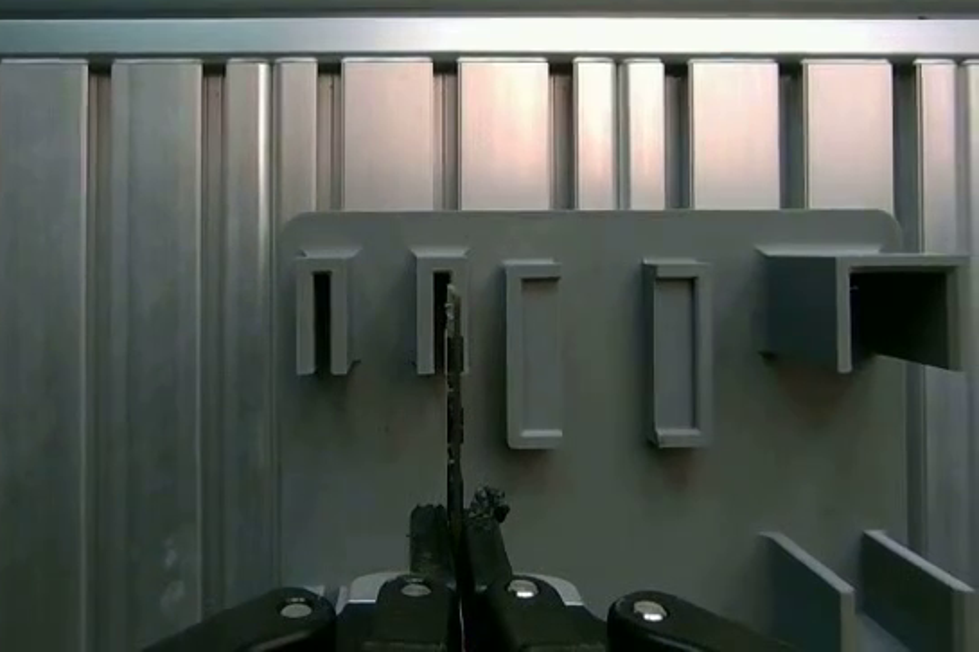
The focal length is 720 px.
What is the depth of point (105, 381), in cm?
23.8
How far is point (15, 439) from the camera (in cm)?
23.8
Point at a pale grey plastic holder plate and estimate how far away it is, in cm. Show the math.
Position in the image: (638, 426)
Endpoints: (279, 417), (904, 417)
Apparent size = 904 - 279 = 625 px
Real size ≈ 20.8 cm
Depth = focal length × real size / apparent size = 720 × 20.8 / 625 = 24.0 cm
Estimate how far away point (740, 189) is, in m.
0.240
